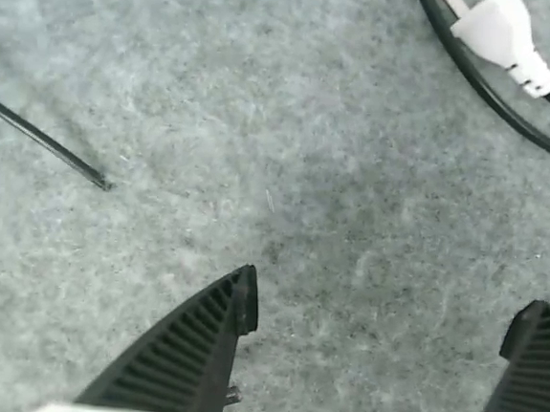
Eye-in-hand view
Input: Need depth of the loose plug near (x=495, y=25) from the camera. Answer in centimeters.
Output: 13.8 centimeters from the camera.
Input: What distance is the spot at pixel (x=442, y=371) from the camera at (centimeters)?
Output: 14.4 centimeters.
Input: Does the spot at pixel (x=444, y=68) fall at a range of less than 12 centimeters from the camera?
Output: no
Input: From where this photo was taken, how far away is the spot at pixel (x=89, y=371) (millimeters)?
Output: 148 millimeters.
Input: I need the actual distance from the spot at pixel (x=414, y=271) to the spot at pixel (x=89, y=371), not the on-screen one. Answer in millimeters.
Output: Looks like 115 millimeters.
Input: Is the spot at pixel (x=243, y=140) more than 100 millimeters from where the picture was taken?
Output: yes
